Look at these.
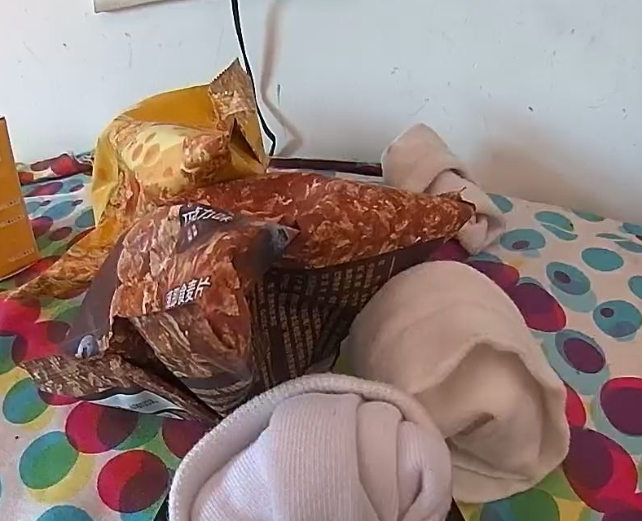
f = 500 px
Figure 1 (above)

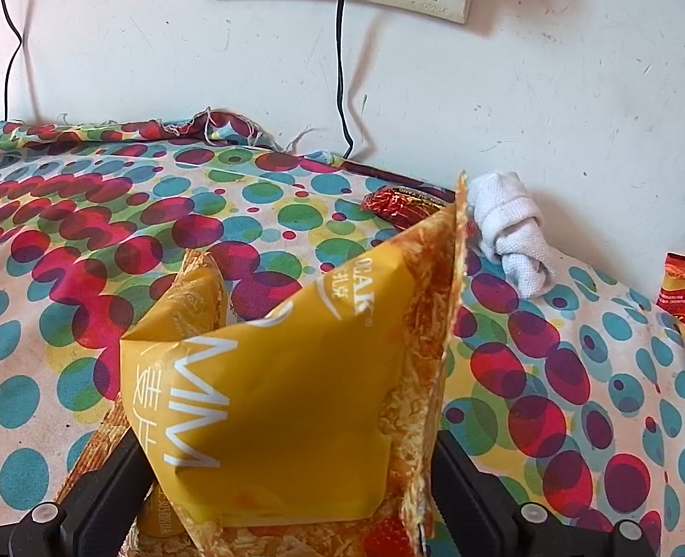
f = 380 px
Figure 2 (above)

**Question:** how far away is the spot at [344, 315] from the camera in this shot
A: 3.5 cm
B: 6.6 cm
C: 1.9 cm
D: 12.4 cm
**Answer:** B

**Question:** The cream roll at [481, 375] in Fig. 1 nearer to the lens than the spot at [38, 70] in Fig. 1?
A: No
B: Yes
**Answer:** B

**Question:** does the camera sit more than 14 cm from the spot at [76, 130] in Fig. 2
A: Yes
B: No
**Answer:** A

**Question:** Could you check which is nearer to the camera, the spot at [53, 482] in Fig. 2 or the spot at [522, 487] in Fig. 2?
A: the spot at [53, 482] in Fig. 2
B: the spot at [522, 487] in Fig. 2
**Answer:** A

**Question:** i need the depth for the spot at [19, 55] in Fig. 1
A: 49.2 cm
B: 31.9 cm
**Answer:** B

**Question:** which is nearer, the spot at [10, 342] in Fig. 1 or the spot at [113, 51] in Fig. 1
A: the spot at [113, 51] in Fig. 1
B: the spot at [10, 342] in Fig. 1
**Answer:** B

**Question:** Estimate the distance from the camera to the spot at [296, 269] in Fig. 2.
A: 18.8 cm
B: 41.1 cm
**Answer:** A

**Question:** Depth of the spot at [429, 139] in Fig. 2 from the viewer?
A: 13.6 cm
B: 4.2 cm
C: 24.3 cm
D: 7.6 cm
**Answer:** C

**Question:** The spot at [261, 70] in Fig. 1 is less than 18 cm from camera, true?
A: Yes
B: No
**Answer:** B

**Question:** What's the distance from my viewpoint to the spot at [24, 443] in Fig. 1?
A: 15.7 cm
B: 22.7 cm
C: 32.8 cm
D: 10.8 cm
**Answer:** A

